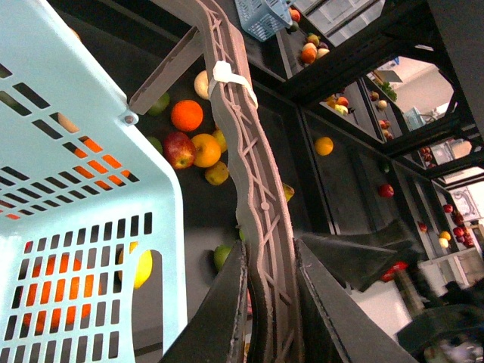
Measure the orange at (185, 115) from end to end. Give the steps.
Real span ≈ 7.7 cm
Opposite edges: (171, 115), (203, 115)
Span in the image = 203 - 171 = 32 px
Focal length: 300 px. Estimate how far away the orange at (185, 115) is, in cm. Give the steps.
Distance from the camera = focal length * real span / span in the image = 300 * 7.7 / 32 = 72.2 cm
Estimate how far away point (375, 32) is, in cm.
90.8
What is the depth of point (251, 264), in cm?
8.6
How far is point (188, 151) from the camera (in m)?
0.67
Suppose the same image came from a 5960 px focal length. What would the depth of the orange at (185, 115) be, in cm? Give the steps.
Distance from the camera = focal length * real span / span in the image = 5960 * 7.7 / 32 = 1434.1 cm
